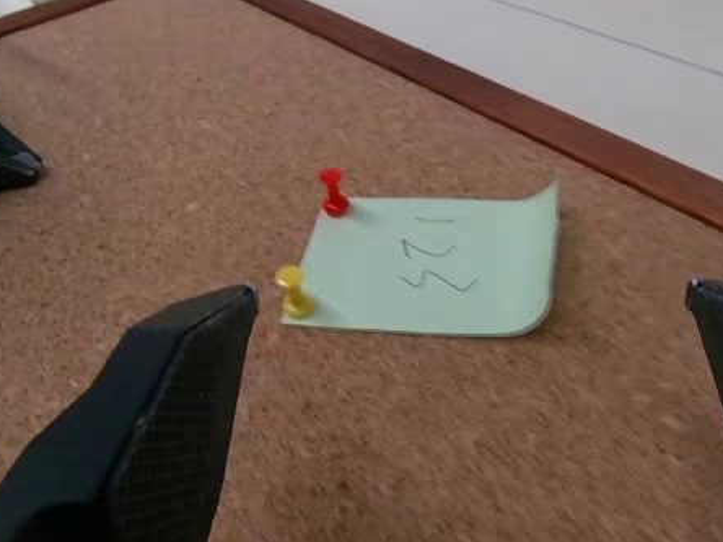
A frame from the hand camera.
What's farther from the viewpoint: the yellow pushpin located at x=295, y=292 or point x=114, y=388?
yellow pushpin located at x=295, y=292
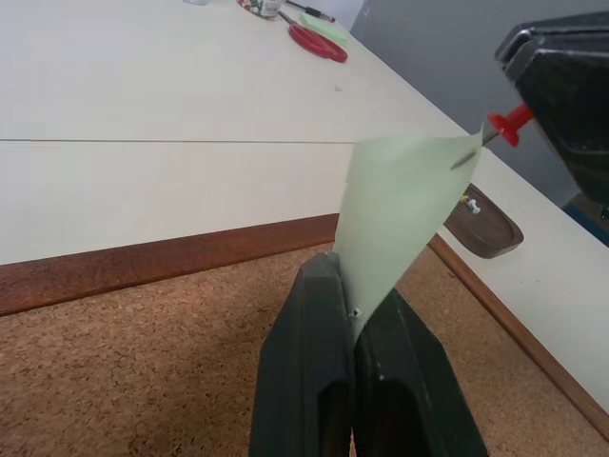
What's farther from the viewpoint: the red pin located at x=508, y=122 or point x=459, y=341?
point x=459, y=341
